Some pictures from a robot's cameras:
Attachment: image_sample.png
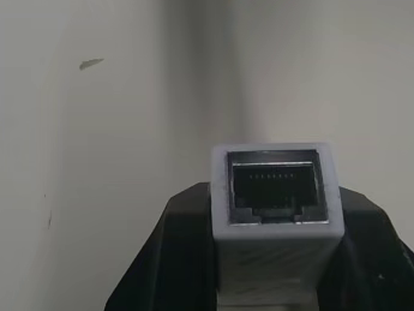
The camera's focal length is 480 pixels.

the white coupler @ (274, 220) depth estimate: 73 millimeters
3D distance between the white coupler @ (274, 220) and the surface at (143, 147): 54 millimeters
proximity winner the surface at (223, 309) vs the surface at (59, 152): The surface at (223, 309)
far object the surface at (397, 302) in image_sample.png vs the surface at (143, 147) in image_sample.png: The surface at (143, 147) in image_sample.png
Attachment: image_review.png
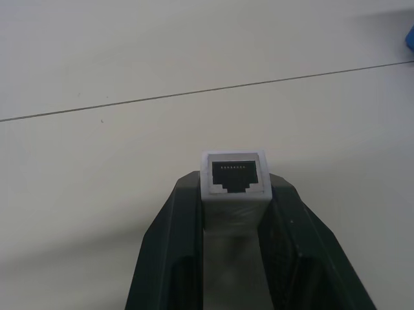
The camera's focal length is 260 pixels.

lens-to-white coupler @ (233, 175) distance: 75 millimeters
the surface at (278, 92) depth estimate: 146 millimeters
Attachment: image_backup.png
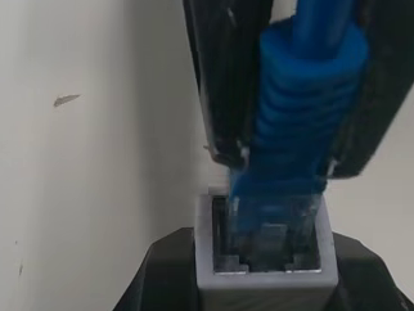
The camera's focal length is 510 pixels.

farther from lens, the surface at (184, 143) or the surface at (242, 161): The surface at (184, 143)
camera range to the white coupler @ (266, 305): 75 millimeters
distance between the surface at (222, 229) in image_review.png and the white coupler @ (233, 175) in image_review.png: 23 millimeters
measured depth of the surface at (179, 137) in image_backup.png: 128 millimeters
